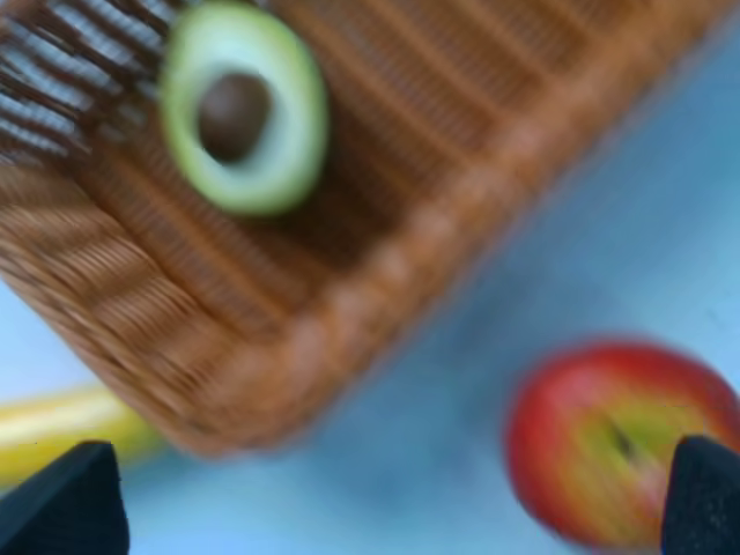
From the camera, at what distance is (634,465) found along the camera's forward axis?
0.753 ft

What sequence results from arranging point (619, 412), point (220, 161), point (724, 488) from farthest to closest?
point (220, 161), point (619, 412), point (724, 488)

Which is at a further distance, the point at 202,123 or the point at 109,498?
the point at 202,123

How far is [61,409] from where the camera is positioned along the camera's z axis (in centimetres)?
29.1

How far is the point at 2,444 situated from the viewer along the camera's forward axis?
0.924 ft

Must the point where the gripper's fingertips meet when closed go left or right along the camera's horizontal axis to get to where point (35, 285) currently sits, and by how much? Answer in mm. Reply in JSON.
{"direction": "left", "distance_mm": 119}

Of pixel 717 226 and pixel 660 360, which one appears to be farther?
pixel 717 226

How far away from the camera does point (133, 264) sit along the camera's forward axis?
29.8 cm

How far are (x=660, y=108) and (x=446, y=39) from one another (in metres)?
0.098

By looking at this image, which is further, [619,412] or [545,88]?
[545,88]

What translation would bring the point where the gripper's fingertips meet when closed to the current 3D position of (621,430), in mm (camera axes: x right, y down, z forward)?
(78, 20, 111)

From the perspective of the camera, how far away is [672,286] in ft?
0.978

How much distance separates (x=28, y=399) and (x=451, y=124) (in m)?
0.214

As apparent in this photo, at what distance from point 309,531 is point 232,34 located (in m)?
0.204

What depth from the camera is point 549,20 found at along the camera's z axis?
29.7 centimetres

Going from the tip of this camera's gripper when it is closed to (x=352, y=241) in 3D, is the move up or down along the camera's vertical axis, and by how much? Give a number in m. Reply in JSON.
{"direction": "up", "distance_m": 0.046}

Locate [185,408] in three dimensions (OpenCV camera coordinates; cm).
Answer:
(-6.5, 4.5, 24.4)

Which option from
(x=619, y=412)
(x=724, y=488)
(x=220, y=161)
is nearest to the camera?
(x=724, y=488)

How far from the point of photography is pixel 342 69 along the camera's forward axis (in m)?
0.305

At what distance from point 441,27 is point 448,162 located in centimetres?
5.8

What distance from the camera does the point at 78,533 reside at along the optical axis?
4.27 inches

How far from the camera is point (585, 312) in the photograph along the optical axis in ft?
0.965

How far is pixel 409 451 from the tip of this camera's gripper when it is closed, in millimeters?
185

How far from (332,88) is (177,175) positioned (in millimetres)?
78

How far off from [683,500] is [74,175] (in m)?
0.281

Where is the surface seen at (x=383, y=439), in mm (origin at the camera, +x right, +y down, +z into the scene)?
(4, 69, 300)

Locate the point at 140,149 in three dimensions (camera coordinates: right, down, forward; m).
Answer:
(-0.103, -0.057, 0.313)
